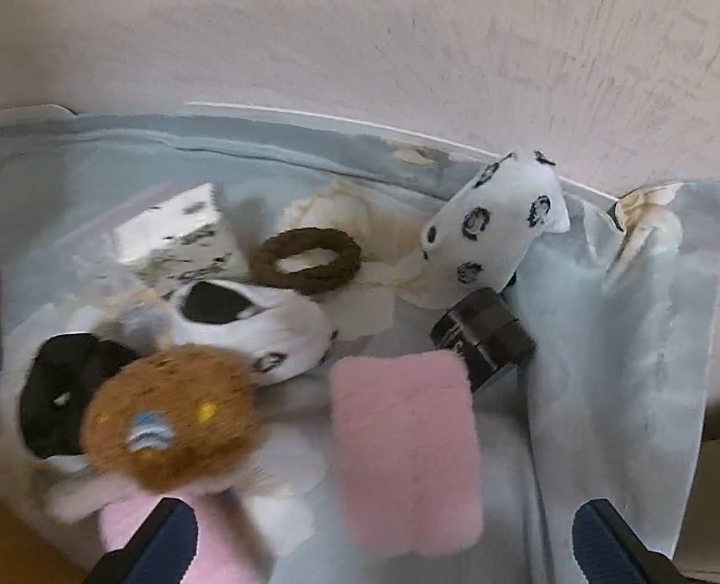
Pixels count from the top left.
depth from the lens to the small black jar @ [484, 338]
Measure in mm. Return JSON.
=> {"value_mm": 132}
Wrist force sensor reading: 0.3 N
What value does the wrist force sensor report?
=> The wrist force sensor reports 0.3 N.
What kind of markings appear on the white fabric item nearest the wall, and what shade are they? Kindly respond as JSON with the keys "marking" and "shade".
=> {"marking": "spots", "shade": "dark"}
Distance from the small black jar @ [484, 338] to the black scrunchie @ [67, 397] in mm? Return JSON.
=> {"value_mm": 135}
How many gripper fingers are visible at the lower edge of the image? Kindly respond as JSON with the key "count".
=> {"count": 2}
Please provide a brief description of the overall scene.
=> Several small items rest on a pale blue fabric surface beside a light-coloured wall. They include pink fluffy pieces, a brown plush object, white fabric items with dark markings, a brown ring-shaped band and a shiny black object. Two dark gripper fingers are visible at the lower edge of the view.
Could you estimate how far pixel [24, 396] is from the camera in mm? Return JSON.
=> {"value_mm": 121}
